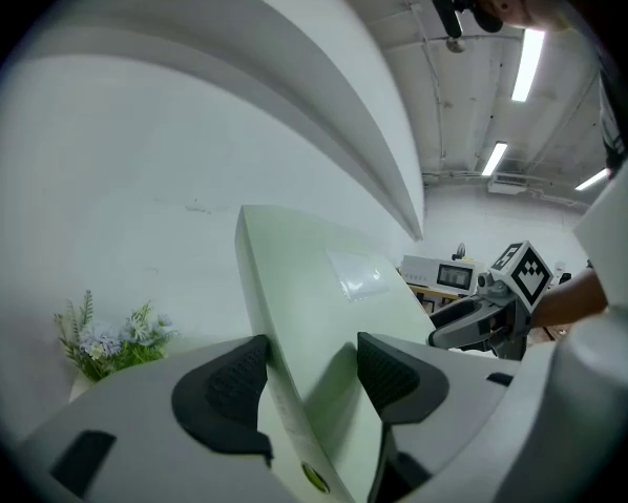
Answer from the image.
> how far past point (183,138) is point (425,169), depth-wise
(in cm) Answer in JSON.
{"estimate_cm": 307.8}
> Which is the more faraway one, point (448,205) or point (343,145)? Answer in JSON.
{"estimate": "point (448,205)"}
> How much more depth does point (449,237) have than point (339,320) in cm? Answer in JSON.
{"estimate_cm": 352.9}
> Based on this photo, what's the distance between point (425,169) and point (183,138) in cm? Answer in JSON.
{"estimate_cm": 471.7}
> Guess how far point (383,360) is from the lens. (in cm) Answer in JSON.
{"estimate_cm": 7.9}
